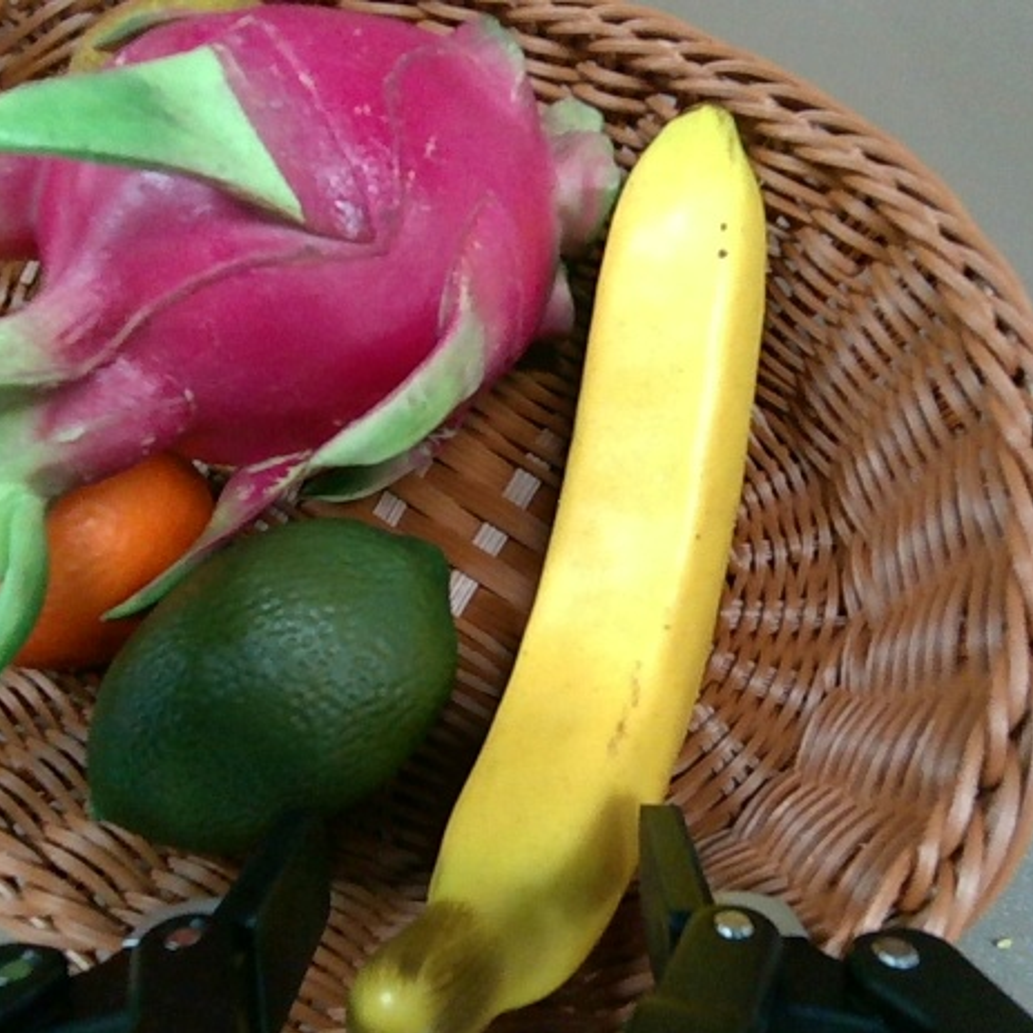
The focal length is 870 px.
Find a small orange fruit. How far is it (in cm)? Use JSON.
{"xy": [112, 554], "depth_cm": 18.2}
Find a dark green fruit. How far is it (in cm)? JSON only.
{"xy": [277, 681], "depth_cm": 16.5}
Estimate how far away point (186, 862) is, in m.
0.19
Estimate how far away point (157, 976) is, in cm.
10.6
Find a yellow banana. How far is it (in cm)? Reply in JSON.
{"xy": [645, 514], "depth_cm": 18.1}
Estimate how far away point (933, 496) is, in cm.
17.8
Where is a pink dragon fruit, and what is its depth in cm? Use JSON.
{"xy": [288, 246], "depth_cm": 15.7}
